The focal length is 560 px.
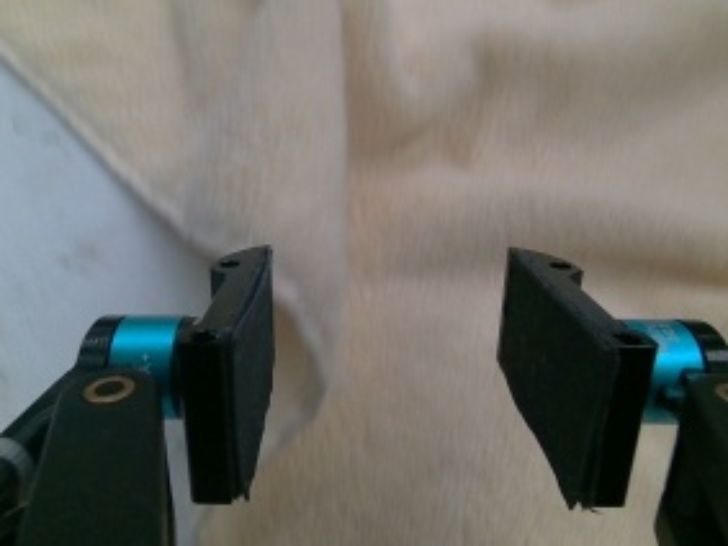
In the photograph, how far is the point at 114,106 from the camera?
20.1cm

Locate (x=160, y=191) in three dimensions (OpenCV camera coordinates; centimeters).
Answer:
(-6.8, -2.7, 18.1)

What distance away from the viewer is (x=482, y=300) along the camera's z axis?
0.564ft

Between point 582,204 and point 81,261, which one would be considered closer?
point 81,261

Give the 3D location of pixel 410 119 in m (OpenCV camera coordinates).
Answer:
(0.017, -0.056, 0.205)

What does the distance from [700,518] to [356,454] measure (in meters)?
0.09

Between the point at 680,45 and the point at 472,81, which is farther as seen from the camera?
the point at 680,45

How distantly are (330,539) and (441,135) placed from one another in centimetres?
14.2

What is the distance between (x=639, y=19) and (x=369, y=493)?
231 millimetres

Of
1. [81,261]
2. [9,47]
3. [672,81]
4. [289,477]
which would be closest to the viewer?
[289,477]

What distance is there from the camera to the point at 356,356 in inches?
6.15

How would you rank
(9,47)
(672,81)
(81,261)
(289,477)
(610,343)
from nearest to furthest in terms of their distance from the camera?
(610,343)
(289,477)
(81,261)
(9,47)
(672,81)

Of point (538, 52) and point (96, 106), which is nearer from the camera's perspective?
point (96, 106)

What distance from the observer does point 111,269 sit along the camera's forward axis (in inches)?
6.45

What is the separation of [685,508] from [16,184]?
19.6cm

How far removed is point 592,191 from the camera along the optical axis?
0.20 metres

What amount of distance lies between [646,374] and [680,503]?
0.051ft

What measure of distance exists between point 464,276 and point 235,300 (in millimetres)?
105

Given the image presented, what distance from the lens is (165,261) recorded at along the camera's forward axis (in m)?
0.17

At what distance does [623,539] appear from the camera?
138mm

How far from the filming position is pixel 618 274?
187 mm

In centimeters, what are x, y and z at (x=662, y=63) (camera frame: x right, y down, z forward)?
(12.5, -8.8, 23.9)

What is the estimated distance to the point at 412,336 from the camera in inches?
6.40
